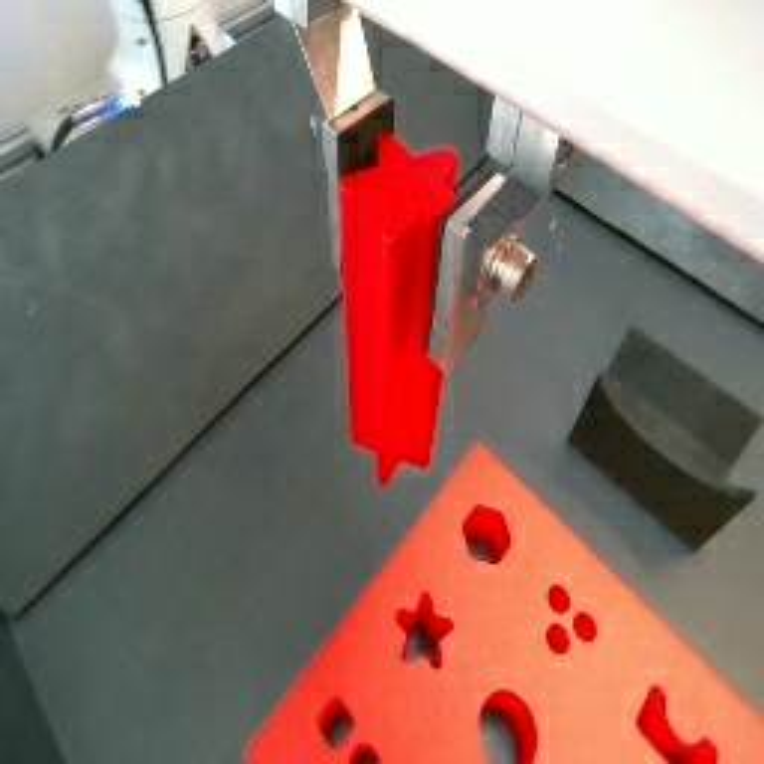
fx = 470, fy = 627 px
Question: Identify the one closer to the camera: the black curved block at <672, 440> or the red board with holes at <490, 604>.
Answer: red board with holes

